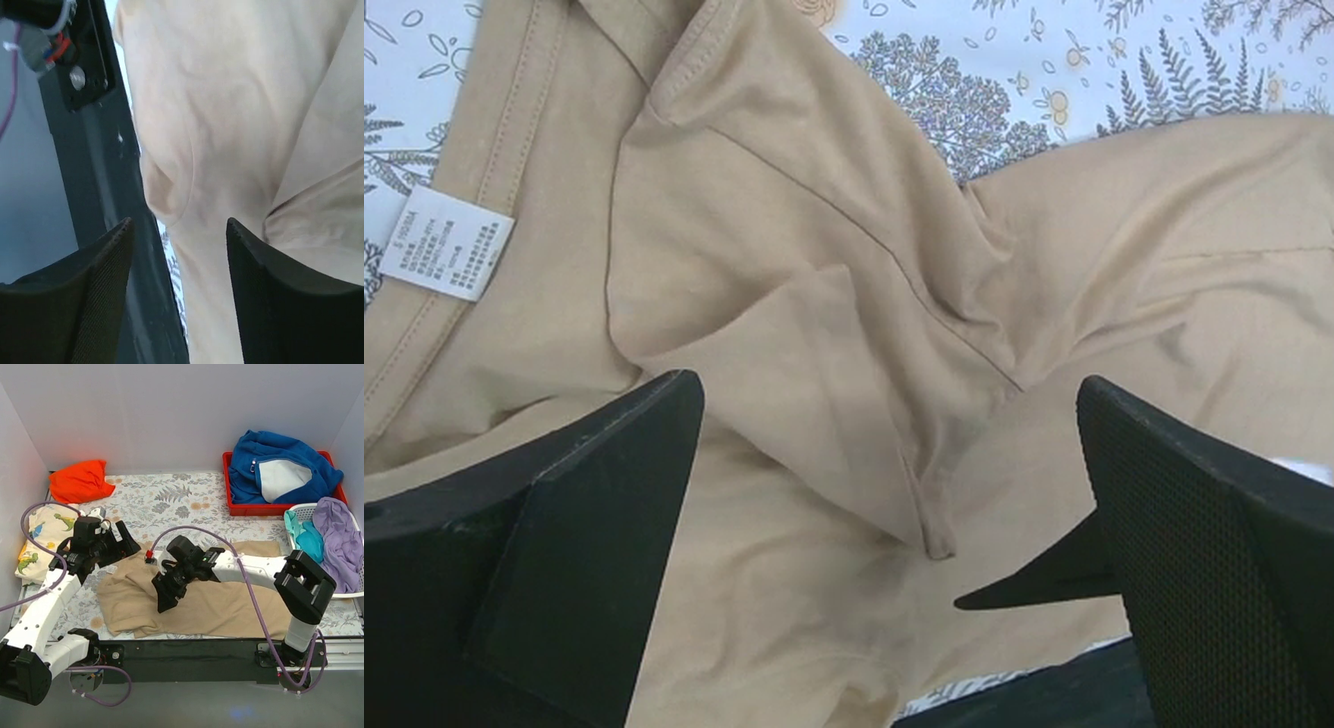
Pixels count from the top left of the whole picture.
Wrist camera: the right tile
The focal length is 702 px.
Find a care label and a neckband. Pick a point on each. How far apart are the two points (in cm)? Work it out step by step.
Care label: pixel (445, 250), depth ≈ 22.7 cm
Neckband: pixel (690, 57), depth ≈ 24.8 cm
Gap across the image ≈ 10.3 cm
Depth gap = 24.8 − 22.7 = 2.1 cm
Distance = √(gap across the image² + depth gap²) = √(10.3² + 2.1²) = 10.5 cm
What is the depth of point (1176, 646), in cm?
9.8
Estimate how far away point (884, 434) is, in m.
0.321
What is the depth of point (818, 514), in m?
0.318
